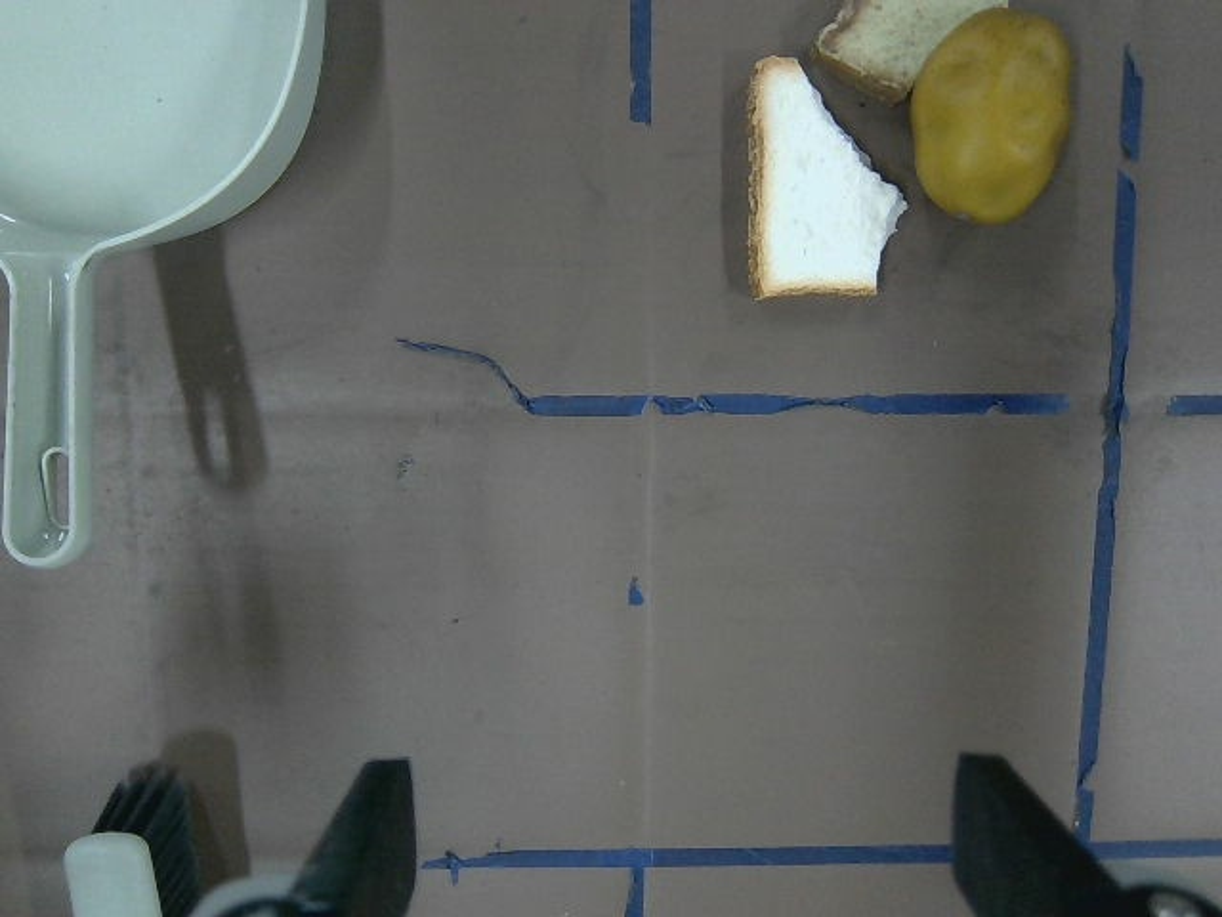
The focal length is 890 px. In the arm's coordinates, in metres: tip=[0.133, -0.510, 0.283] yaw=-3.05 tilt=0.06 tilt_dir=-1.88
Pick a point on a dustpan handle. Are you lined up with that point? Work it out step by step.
Dustpan handle: pixel (48, 411)
Spot straight below the gripper: (628, 541)
Offset right in the image ~ -0.236 m
Offset up in the image ~ 0.072 m
Image right, in the arm's axes = (cos(yaw), sin(yaw)) = (cos(-3.05), sin(-3.05)) = (-0.996, -0.091)
Image up, in the arm's axes = (-sin(yaw), cos(yaw)) = (0.091, -0.996)
Move = offset right * image right + offset up * image up = -0.236 * (-0.996, -0.091) + 0.072 * (0.091, -0.996) = (0.242, -0.050) m
New position = tip + move = (0.133, -0.510) + (0.242, -0.050) = (0.375, -0.560) m
Distance to move = sqrt(0.242**2 + (-0.050)**2) = 0.247 m
Lined up (within 0.02 m)? 0.247 >= 0.02, so no
